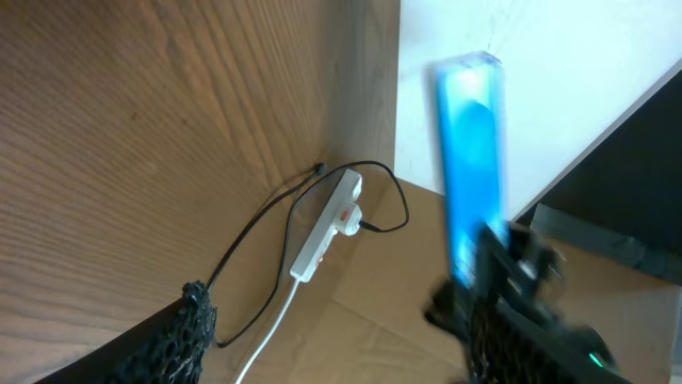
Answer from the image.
Operator: Would the gripper still be short of the phone after advancing 90 millimeters in the direction it points? (yes/no)
Robot: yes
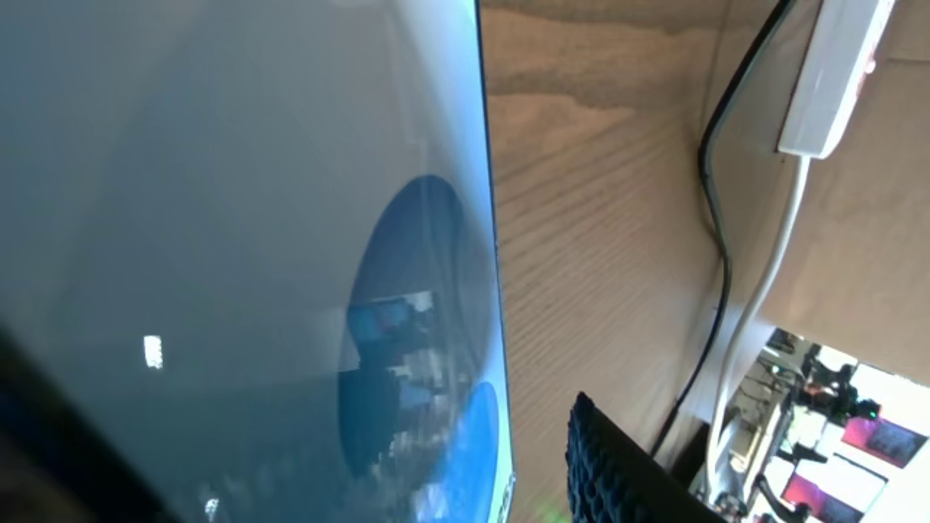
Operator: Would the gripper still be short of the white adapter at (808, 137) after advancing 110 millimeters in the direction it points? (yes/no)
Robot: yes
